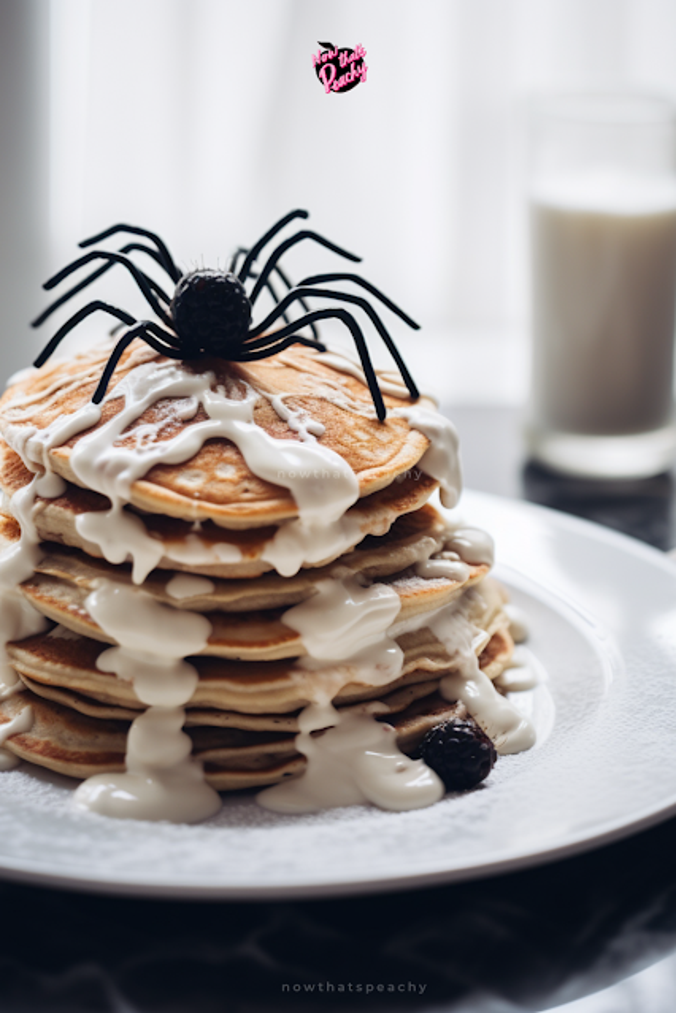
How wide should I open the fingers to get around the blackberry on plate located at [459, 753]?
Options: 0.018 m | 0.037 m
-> 0.018 m
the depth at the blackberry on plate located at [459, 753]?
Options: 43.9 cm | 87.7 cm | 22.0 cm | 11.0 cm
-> 43.9 cm
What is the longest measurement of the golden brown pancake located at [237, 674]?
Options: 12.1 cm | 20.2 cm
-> 12.1 cm
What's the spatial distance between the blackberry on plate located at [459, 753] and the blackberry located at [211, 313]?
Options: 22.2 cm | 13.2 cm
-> 13.2 cm
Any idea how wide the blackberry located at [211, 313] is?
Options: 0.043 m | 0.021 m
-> 0.021 m
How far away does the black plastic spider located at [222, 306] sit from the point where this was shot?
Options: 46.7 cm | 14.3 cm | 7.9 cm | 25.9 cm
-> 46.7 cm
